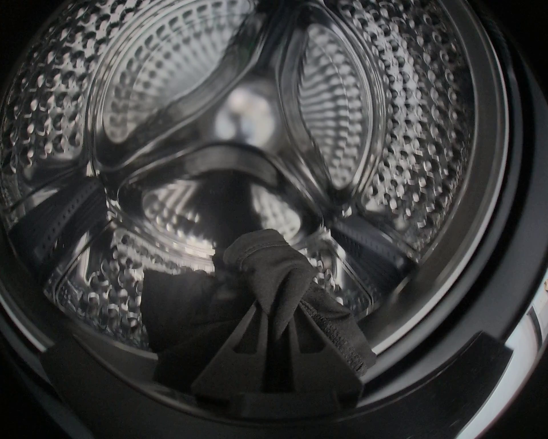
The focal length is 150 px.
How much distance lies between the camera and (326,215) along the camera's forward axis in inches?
11.35

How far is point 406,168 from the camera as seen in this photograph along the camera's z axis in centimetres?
18.2
